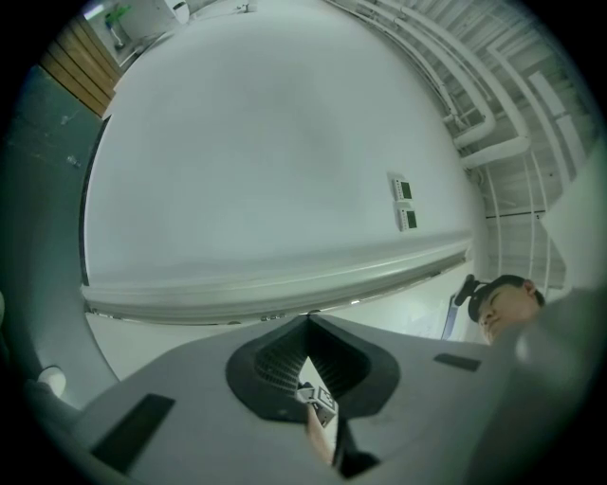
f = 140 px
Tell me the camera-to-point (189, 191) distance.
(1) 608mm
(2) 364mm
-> (2) 364mm
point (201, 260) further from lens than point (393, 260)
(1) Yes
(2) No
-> (2) No
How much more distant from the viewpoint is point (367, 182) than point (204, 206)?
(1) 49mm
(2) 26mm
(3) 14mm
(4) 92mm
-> (4) 92mm
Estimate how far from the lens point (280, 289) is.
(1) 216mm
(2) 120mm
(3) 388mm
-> (3) 388mm
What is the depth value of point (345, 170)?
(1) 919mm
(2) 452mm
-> (2) 452mm
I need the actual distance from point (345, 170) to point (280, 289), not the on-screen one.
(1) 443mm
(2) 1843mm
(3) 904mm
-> (1) 443mm
